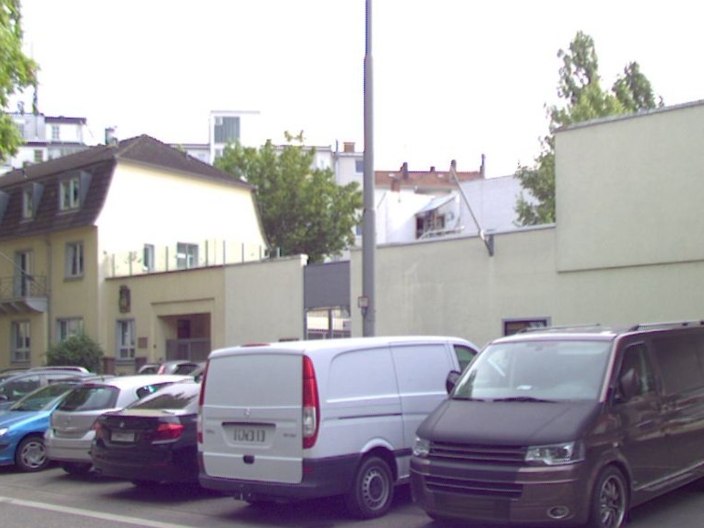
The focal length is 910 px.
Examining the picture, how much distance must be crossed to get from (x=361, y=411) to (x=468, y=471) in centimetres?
161

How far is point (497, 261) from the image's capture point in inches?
1048

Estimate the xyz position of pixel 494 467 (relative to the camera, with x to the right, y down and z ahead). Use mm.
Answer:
(1242, 1732, 7885)

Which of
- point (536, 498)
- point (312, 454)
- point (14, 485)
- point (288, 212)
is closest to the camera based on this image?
point (536, 498)

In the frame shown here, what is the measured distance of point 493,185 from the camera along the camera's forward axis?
63.9 metres

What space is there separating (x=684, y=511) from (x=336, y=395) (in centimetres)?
363

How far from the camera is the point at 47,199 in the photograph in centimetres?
4260

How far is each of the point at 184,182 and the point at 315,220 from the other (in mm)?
9871

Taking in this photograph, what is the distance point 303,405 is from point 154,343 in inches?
1147

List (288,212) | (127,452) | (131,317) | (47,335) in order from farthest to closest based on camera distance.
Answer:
(288,212)
(47,335)
(131,317)
(127,452)

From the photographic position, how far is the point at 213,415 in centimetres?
961

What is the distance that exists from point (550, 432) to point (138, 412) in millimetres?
5415

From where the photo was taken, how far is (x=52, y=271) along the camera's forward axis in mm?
40978

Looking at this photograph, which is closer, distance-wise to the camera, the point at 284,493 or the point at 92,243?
the point at 284,493

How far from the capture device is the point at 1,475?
44.9 feet

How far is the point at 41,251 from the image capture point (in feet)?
136

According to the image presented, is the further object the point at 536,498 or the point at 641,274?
the point at 641,274

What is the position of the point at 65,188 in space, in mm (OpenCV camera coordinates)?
(-13080, -3306, 41461)

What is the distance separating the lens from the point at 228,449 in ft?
31.0

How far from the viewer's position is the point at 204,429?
9703mm

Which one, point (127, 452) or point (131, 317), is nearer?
point (127, 452)

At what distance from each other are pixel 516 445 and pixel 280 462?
244cm

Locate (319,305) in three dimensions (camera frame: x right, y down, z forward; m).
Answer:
(-1.14, 1.39, 31.34)
